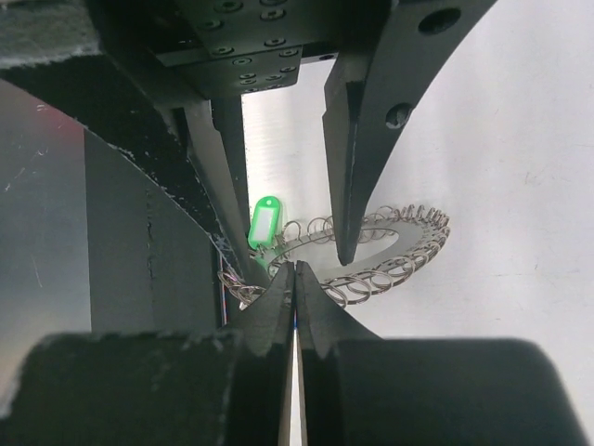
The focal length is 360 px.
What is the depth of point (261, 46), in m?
0.104
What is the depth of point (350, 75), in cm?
10.1
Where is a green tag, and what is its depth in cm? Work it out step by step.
Location: (266, 213)
Edges: (260, 244), (271, 196)
Apparent span = sqrt((271 - 260)^2 + (244 - 196)^2) = 49 px
Actual span ≈ 4.2 cm
Distance = focal length * actual span / apparent span = 360 * 4.2 / 49 = 30.9 cm
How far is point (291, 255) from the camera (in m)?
0.306
